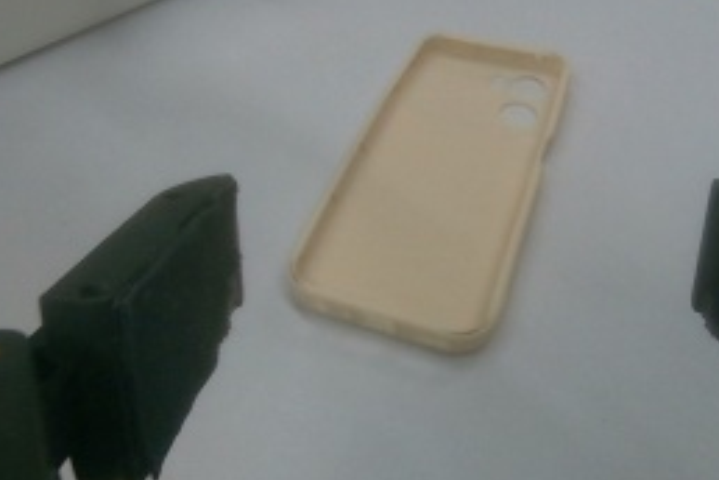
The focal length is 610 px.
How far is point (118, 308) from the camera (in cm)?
6.4
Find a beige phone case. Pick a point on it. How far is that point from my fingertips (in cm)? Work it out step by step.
Where the fingertips would meet: pixel (459, 202), depth ≈ 11.2 cm
Beige phone case: pixel (436, 196), depth ≈ 26.0 cm
Forward = object depth - fingertip depth = 26.0 - 11.2 = 14.8 cm
Right of the fingertips ≈ 0.2 cm
Down from the fingertips ≈ 0.6 cm
Distance = sqrt(forward^2 + right^2 + down^2) = sqrt(14.8^2 + 0.2^2 + 0.6^2) = 14.8 cm
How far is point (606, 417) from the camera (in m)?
0.20
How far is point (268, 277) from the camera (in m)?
0.24
